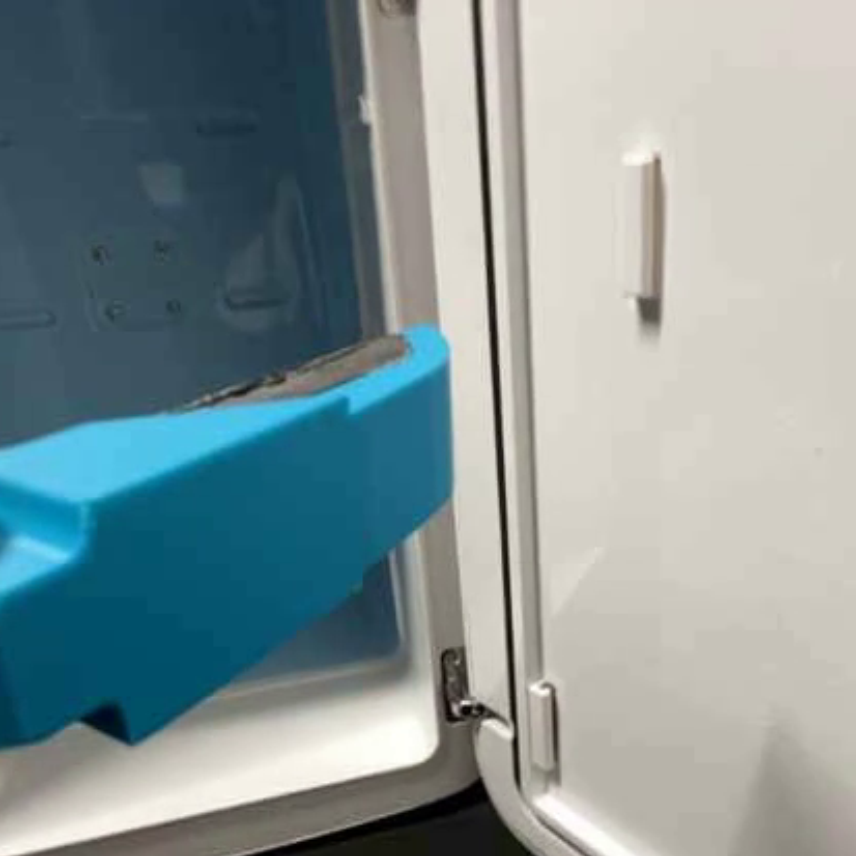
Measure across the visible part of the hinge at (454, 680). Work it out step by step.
Physical size ≈ 2.8 cm
Edges: (443, 653), (470, 720)
Apparent size = √((470 − 443)² + (720 − 653)²) = 72 px
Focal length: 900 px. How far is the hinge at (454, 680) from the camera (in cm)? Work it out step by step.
Depth = focal length × physical size ÷ apparent size = 900 × 2.8 ÷ 72 = 35.0 cm
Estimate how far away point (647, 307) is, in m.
0.237
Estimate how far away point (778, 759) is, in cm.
24.5
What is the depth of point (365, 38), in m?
0.278
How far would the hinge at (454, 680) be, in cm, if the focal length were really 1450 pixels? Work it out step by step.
Depth = focal length × physical size ÷ apparent size = 1450 × 2.8 ÷ 72 = 56.4 cm
